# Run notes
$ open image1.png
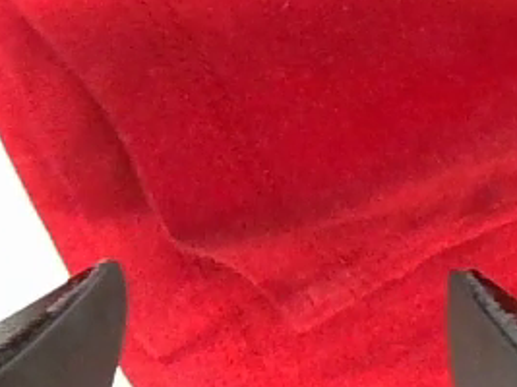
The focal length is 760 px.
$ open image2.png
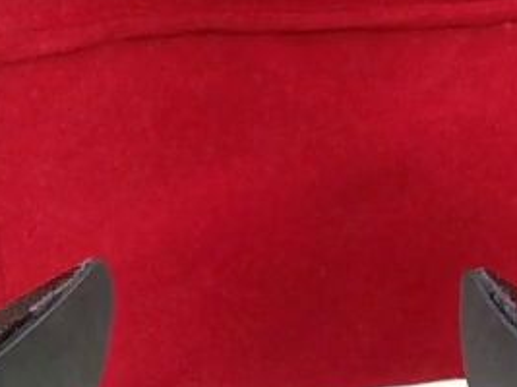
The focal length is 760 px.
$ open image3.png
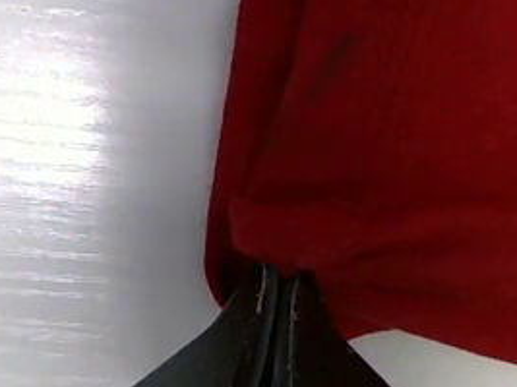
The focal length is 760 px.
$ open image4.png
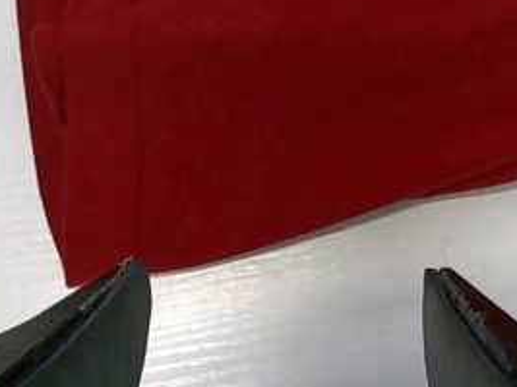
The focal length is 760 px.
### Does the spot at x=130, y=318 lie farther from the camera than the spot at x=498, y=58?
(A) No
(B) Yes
A

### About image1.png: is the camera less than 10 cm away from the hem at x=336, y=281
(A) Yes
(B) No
B

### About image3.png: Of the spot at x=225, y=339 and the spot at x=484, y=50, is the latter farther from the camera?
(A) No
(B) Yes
B

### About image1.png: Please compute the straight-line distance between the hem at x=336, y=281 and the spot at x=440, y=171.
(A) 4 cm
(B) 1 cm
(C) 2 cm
A

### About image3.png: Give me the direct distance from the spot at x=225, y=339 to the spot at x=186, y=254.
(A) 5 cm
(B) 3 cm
A

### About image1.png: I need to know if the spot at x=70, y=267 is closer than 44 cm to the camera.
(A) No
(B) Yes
B

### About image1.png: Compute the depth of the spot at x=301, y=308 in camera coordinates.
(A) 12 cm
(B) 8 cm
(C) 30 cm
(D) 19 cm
D

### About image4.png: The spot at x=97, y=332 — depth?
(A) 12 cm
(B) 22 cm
A

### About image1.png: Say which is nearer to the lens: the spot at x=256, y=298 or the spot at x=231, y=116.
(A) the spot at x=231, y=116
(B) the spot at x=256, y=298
A

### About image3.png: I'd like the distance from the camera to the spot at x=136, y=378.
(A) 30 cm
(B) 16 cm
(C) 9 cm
B

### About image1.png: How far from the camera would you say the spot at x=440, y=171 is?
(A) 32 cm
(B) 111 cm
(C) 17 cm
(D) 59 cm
C

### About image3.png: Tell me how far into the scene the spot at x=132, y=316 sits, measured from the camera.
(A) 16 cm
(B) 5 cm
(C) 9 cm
A

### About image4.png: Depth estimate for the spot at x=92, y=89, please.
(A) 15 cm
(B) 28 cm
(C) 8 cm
B

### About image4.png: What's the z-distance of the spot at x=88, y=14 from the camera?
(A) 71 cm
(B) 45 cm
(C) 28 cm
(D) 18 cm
C

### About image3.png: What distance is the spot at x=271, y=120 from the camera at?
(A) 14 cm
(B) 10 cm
A

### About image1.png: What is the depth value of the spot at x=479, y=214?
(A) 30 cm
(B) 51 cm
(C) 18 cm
C

